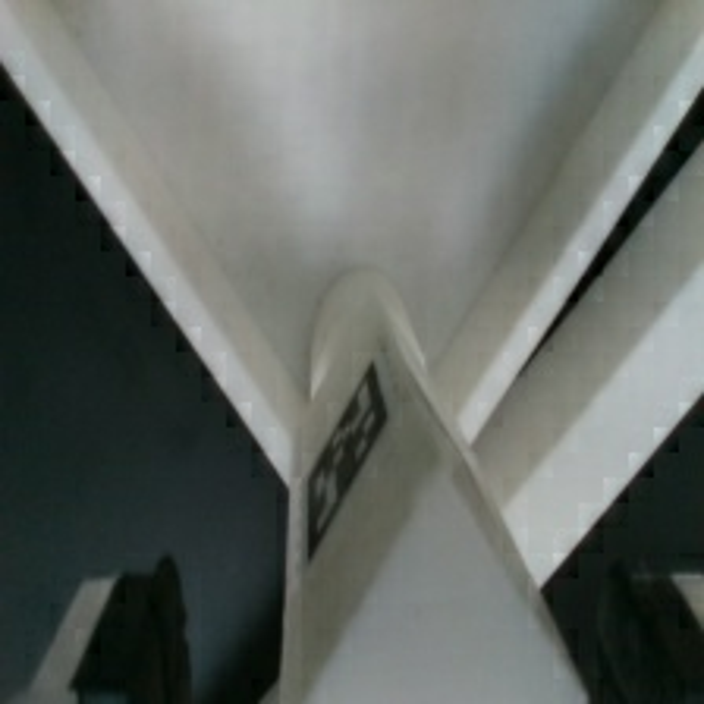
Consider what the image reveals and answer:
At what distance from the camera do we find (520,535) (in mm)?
149

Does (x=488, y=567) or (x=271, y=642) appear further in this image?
(x=271, y=642)

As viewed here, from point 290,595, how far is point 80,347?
106mm

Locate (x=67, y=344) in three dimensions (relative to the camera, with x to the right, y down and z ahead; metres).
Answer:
(-0.090, 0.000, 0.156)

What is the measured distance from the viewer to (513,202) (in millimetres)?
159

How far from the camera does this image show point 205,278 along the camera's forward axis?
0.147 m

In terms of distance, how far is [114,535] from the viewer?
0.169 m

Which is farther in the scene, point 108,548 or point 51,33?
point 108,548

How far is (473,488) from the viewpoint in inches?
2.89

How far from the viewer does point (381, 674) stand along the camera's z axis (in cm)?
6.7

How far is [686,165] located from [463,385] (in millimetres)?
81

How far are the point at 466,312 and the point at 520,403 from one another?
0.077ft

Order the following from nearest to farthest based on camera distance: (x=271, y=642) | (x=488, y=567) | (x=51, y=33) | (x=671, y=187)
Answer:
(x=488, y=567) < (x=51, y=33) < (x=671, y=187) < (x=271, y=642)

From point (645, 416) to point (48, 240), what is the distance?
0.179 m

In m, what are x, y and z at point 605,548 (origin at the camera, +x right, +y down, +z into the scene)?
(0.093, 0.042, 0.186)

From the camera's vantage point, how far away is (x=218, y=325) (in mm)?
136

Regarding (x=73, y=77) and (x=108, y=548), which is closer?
(x=73, y=77)

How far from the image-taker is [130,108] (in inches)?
5.68

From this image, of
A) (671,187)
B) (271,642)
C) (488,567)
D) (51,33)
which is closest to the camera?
(488,567)

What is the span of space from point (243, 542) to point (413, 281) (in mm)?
78

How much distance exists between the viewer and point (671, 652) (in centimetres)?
7.0

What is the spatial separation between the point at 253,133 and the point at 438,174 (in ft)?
0.188

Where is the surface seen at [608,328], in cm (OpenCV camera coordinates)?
(7.6, -0.3, 15.1)
